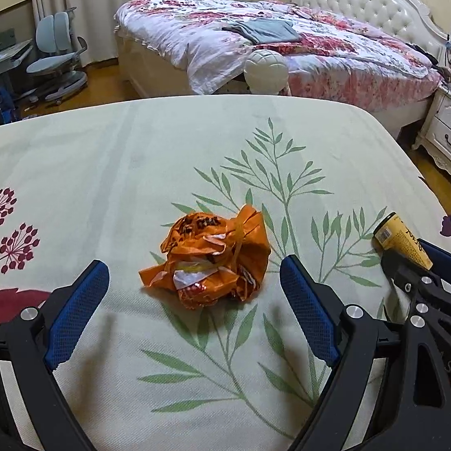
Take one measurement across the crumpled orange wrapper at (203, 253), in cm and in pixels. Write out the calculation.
Actual size ≈ 4.4 cm
Edge pixels: (197, 212), (211, 304)
Apparent size = sqrt((211 - 197)^2 + (304 - 212)^2) = 93 px
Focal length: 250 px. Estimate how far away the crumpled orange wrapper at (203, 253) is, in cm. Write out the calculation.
Depth = focal length * actual size / apparent size = 250 * 4.4 / 93 = 11.8 cm
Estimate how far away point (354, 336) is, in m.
0.06
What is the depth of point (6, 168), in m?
0.21
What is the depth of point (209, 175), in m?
0.19
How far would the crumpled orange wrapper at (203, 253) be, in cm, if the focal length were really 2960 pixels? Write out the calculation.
Depth = focal length * actual size / apparent size = 2960 * 4.4 / 93 = 140.0 cm
